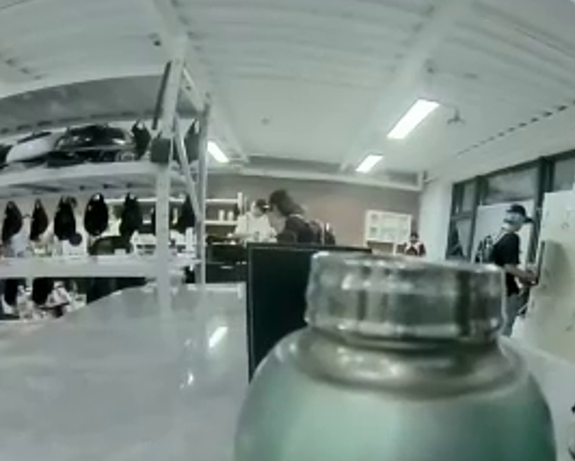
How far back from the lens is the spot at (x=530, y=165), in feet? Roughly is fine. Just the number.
12

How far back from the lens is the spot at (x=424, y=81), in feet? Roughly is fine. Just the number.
10

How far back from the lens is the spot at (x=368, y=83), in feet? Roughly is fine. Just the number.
11

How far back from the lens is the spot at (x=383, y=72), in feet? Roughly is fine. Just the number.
10

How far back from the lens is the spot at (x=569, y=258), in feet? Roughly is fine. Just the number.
7

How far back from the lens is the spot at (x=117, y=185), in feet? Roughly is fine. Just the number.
6

